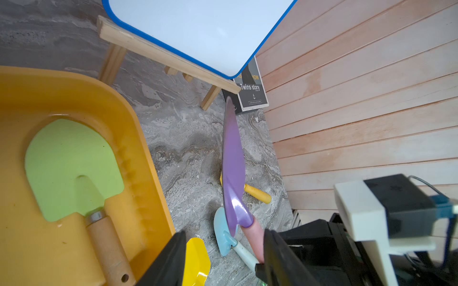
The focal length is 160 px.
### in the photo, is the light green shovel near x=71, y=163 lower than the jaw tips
no

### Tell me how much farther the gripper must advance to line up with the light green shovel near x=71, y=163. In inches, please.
approximately 3.3 in

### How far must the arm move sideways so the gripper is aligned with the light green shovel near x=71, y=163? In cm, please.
16.6 cm left

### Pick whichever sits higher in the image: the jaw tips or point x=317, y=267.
the jaw tips

